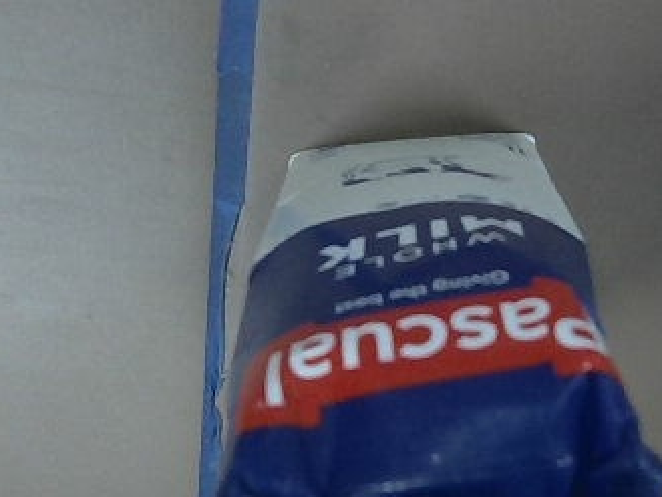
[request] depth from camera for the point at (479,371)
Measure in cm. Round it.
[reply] 12 centimeters
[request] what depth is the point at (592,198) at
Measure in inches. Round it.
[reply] 11 inches
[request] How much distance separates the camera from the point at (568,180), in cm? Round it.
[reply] 28 centimeters
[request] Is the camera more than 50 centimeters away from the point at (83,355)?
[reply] no
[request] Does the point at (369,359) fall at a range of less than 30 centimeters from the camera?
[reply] yes
